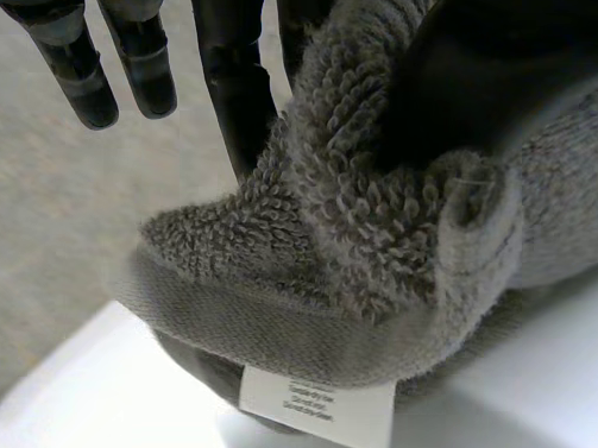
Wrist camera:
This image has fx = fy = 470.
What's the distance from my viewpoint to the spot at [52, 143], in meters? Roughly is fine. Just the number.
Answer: 0.63
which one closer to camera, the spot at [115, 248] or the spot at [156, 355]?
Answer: spot at [156, 355]
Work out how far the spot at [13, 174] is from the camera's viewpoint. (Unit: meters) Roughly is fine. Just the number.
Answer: 0.61
